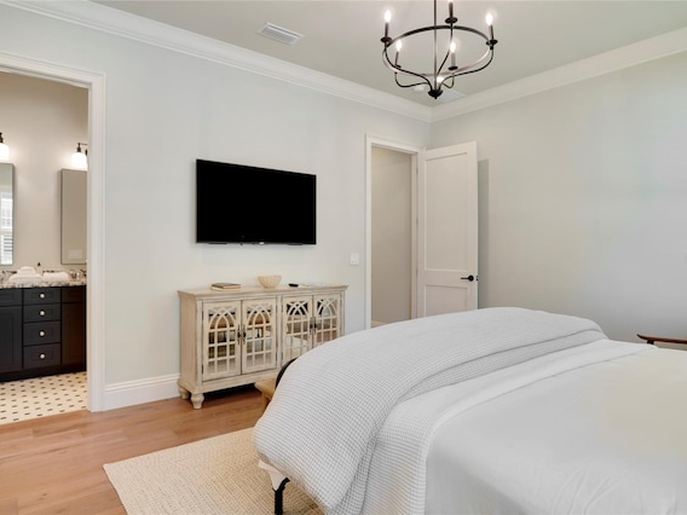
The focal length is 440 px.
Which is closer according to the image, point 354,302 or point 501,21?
point 501,21

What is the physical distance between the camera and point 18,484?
6.90ft

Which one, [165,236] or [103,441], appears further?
[165,236]

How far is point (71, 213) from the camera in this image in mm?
4360

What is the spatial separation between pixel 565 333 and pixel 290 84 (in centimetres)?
311

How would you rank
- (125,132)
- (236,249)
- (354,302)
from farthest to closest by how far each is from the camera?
1. (354,302)
2. (236,249)
3. (125,132)

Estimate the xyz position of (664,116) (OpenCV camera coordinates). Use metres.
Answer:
(2.47, -1.08, 3.37)

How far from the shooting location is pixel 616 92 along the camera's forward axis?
3.64 meters

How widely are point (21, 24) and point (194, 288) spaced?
2.04 metres

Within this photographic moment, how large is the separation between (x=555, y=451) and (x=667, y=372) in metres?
1.01

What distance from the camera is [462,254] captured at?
4.53 meters

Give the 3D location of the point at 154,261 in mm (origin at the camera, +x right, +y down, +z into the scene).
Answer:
(-1410, 32, 3250)

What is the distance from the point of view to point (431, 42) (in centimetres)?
351

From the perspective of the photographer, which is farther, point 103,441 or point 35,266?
point 35,266

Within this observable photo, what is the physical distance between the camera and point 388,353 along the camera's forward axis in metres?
1.56

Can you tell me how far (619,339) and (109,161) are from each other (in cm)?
415

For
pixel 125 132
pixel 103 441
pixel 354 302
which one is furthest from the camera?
pixel 354 302

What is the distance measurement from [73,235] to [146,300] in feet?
5.86

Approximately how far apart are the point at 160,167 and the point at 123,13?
3.50 ft

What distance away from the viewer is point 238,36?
3.40 meters

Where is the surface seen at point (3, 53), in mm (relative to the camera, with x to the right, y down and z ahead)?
(-2117, -1266, 2707)

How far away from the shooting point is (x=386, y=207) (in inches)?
226

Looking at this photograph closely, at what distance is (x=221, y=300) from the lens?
125 inches
